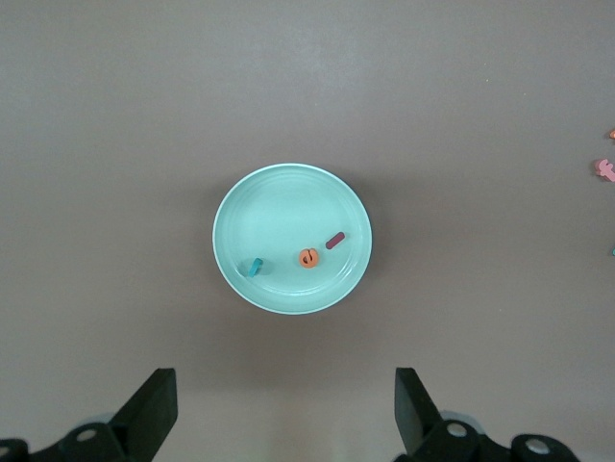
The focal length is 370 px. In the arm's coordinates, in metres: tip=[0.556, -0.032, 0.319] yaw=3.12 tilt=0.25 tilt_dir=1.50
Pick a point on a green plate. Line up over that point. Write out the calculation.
Green plate: at (280, 202)
Spot straight below the gripper: (305, 199)
Error right in the image ≈ -0.031 m
Error up in the image ≈ -0.003 m
Image right, in the arm's axes = (cos(yaw), sin(yaw)) = (cos(3.12), sin(3.12)) = (-1.000, 0.022)
Image up, in the arm's axes = (-sin(yaw), cos(yaw)) = (-0.022, -1.000)
Move = error right * image right + error up * image up = -0.031 * (-1.000, 0.022) + (-0.003) * (-0.022, -1.000) = (0.031, 0.002) m
Goal = tip + move = (0.556, -0.032) + (0.031, 0.002) = (0.587, -0.030) m
Length of the move = sqrt(0.031^2 + 0.002^2) = 0.031 m
Lined up before moving (within 0.02 m)? 0.031 >= 0.02, so no
